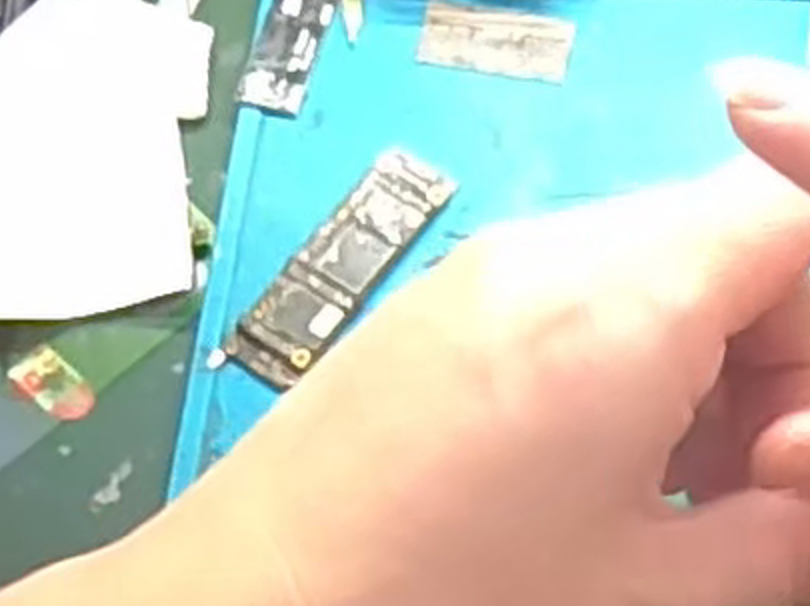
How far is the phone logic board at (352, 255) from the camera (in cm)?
30.3
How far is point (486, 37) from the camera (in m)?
0.331
